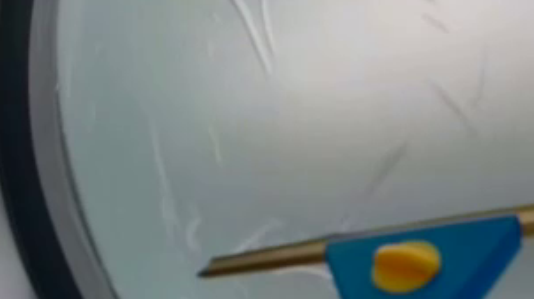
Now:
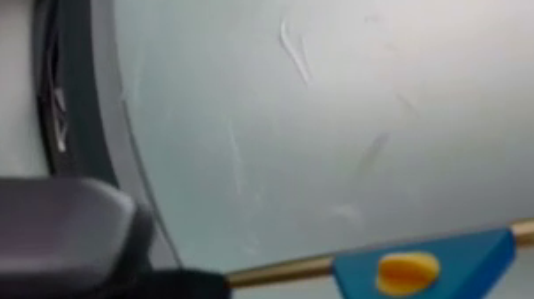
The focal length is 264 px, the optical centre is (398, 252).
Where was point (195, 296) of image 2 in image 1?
moved
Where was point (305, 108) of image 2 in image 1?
[247, 99]
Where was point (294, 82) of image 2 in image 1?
[232, 54]
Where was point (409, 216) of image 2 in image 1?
hidden
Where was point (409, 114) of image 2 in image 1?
[437, 118]
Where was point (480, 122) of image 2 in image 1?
out of view
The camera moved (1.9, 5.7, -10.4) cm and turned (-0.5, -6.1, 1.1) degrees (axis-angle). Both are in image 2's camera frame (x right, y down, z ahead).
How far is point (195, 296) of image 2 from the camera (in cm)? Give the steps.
Same point in image 1: it moved, so can't triangulate
Estimated depth ≈ 9.2 cm
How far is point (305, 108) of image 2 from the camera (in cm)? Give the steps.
Same point in image 1: (247, 99)
Lens distortion: too large to triangulate
Estimated depth ≈ 24.2 cm
